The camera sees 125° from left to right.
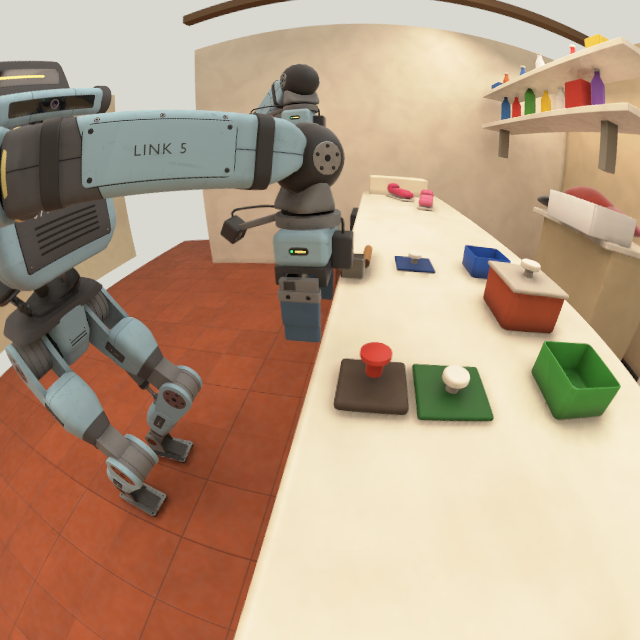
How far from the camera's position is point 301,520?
0.210m

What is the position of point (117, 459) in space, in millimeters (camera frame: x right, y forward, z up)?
(-566, 620, -390)

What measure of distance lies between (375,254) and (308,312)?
53.7 centimetres

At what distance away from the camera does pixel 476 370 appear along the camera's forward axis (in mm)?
354

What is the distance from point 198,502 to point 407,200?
1950 millimetres

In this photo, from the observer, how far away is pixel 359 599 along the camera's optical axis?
0.147 metres

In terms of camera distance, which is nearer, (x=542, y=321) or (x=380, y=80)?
(x=542, y=321)

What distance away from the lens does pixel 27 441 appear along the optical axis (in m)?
1.074

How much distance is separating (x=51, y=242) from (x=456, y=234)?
1258mm

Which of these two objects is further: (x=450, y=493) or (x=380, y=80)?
(x=380, y=80)

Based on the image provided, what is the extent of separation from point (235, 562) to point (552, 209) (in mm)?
2295

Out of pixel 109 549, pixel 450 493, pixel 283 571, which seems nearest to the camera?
pixel 283 571

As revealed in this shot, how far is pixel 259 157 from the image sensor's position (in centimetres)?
20.7

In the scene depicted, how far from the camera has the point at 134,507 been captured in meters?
0.930

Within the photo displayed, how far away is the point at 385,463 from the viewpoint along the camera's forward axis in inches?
10.15

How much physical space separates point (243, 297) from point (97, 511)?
208.8 cm

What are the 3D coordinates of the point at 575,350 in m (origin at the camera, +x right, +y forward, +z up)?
(0.378, 0.318, -0.045)

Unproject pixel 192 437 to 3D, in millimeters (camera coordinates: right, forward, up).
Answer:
(-644, 1309, -594)

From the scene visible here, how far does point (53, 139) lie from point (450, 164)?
312.0 cm

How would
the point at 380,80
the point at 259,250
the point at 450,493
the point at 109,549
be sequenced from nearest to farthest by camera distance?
1. the point at 450,493
2. the point at 109,549
3. the point at 380,80
4. the point at 259,250

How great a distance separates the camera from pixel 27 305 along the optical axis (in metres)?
0.569

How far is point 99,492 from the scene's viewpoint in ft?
3.116

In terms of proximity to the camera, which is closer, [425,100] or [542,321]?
[542,321]
